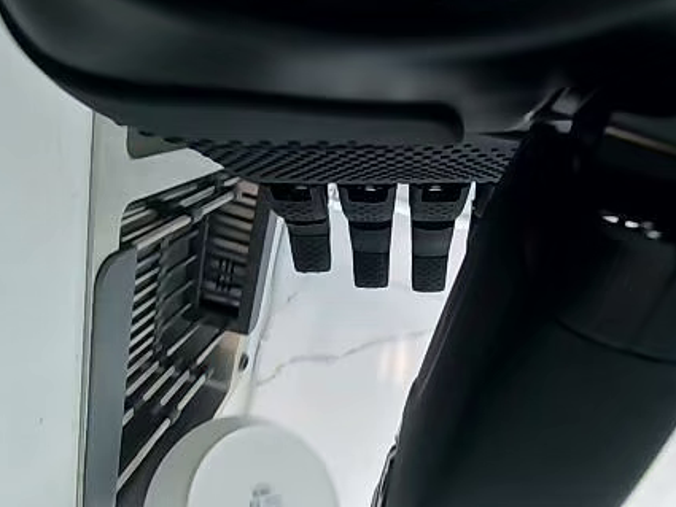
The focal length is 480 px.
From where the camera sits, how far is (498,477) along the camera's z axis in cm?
6.5

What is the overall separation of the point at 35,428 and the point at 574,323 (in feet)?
0.798

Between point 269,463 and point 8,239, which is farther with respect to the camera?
point 269,463

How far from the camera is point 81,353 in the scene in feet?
0.812

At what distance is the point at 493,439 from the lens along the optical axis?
0.062 meters

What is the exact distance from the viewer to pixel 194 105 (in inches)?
2.63

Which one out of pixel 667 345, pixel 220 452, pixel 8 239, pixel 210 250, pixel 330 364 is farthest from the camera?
pixel 330 364

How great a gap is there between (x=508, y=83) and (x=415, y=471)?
2.27 inches

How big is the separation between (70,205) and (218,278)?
0.354 m

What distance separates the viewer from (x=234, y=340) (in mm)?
585

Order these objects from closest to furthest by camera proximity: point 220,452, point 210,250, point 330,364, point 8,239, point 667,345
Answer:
point 667,345 < point 8,239 < point 220,452 < point 210,250 < point 330,364

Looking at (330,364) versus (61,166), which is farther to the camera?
(330,364)

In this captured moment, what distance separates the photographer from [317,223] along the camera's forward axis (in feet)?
0.530

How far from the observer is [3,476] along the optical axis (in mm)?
211

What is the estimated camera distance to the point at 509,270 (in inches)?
2.24

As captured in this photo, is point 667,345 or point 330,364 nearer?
point 667,345

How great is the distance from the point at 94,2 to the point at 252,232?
1.571 ft

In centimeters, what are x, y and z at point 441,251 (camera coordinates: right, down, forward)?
(3.9, 0.0, 17.9)

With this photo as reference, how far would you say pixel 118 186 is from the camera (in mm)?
237

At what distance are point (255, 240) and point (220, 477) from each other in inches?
9.59

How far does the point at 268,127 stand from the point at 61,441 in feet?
0.804

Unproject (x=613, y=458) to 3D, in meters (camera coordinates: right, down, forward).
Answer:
(0.036, 0.027, 0.058)

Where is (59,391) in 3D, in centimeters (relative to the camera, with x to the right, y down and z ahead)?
(-12.6, 6.4, 23.7)
